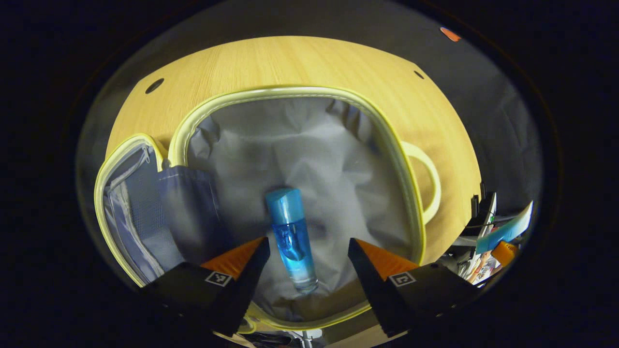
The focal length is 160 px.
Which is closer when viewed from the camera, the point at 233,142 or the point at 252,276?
the point at 252,276

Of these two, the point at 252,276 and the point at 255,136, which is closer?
the point at 252,276

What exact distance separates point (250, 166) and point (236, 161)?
0.066 feet

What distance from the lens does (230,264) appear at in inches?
3.37

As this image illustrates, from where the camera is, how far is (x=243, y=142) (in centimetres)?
17.7

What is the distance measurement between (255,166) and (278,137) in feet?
0.165

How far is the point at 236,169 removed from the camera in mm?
171

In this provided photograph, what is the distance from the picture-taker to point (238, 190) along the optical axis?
6.55 inches

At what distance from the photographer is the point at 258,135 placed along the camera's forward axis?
18.0cm

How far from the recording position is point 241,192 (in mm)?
167

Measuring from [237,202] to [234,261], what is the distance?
87 mm

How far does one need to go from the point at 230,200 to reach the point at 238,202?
0.034 ft

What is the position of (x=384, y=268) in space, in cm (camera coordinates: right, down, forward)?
(5.5, 7.4, 8.3)

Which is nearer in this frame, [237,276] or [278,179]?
[237,276]

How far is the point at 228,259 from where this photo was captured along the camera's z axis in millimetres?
91

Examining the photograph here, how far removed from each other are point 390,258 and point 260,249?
11.3 centimetres

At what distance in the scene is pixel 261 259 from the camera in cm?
12.2

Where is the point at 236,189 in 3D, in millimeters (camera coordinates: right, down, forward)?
(-84, 16, 166)

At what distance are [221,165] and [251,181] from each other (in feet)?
0.154

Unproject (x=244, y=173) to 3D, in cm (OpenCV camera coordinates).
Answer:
(-7.6, -0.5, 17.3)

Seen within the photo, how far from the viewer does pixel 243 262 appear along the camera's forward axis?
9.1cm
